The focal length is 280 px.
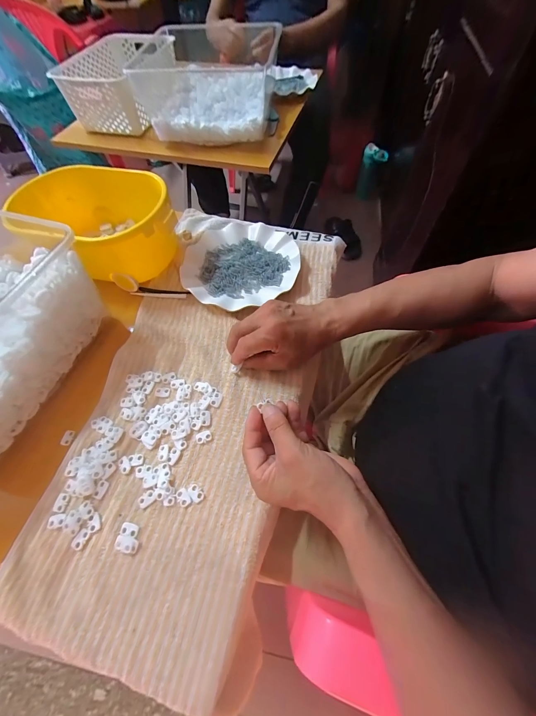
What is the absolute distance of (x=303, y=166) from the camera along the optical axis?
1273mm

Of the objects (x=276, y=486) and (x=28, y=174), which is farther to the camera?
(x=28, y=174)

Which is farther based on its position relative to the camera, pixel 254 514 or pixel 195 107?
pixel 195 107

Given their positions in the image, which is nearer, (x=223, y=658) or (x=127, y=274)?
(x=223, y=658)

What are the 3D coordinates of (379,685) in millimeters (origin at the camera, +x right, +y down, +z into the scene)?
(95, 281, 240)

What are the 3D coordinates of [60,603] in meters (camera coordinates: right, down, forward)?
(-0.196, 0.231, 0.264)

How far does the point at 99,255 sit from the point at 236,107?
1.965 ft

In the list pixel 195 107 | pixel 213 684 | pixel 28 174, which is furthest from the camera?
pixel 28 174

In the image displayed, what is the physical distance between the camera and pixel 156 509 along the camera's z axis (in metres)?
0.299

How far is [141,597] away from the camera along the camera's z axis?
0.265 metres

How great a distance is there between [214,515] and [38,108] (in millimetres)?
1305

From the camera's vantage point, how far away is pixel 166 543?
283mm

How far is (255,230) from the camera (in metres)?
0.485

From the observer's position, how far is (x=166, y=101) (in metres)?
0.703

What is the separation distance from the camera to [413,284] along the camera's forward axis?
0.362 m

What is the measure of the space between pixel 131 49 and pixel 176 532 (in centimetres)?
118.6

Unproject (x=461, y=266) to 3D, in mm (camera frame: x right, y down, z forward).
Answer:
(248, -118, 359)

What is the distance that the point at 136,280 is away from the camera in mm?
439

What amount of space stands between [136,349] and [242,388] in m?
0.162

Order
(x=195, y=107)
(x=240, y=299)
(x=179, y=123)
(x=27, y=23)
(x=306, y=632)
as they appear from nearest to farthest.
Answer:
(x=306, y=632), (x=240, y=299), (x=179, y=123), (x=195, y=107), (x=27, y=23)

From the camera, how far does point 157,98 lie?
69.0cm

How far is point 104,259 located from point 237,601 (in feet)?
1.429

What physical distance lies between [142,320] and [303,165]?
123.1 centimetres
